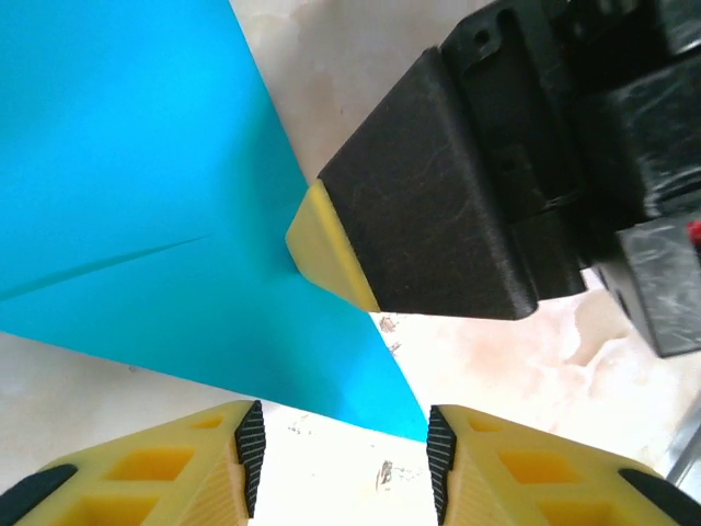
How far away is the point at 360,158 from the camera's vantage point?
95 millimetres

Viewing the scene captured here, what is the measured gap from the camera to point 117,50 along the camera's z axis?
0.407ft

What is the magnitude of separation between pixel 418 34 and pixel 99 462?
0.524 feet

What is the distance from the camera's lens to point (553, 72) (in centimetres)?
8.3

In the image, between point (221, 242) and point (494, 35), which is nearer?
point (494, 35)

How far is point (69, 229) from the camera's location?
120 mm

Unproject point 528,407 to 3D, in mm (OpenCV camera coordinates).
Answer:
(75, 57, 173)

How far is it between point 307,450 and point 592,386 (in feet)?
0.413

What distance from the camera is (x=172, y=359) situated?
0.129m

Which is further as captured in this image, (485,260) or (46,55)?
(46,55)

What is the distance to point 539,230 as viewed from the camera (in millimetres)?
92

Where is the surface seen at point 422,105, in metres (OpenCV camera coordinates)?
(0.016, -0.033, 0.088)

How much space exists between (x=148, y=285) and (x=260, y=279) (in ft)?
0.108

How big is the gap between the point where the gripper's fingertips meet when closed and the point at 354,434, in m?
0.060

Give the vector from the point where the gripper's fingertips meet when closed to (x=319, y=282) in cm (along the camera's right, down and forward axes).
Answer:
(-0.8, -3.0, 3.1)

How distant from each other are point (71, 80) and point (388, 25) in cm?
10.3

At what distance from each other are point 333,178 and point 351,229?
0.041 ft

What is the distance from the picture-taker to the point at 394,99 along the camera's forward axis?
8.9 centimetres

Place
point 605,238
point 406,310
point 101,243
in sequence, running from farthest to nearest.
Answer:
point 101,243 > point 406,310 > point 605,238

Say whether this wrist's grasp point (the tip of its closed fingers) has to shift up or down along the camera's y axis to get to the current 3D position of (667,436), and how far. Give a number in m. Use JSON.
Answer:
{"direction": "down", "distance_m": 0.045}

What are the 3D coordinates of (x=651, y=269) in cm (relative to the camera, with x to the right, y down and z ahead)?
(4.8, 0.0, 6.7)

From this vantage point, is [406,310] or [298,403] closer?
[406,310]

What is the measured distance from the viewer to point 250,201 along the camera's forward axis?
5.37 inches

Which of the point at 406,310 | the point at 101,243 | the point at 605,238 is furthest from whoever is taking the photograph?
the point at 101,243

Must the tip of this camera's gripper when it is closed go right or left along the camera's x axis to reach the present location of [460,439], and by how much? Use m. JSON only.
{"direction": "right", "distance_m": 0.020}

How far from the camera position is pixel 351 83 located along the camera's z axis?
0.147 meters

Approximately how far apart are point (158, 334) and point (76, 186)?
48mm
